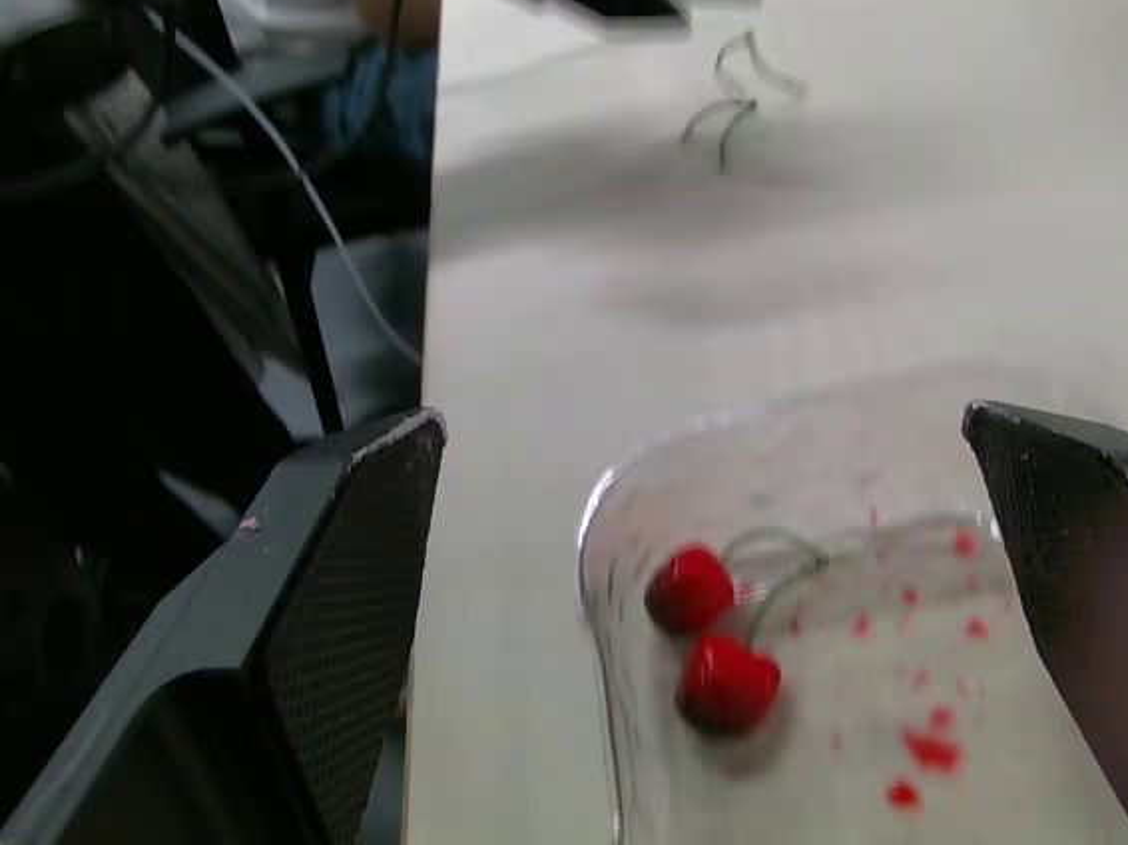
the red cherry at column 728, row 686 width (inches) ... 1
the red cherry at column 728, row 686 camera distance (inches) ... 9
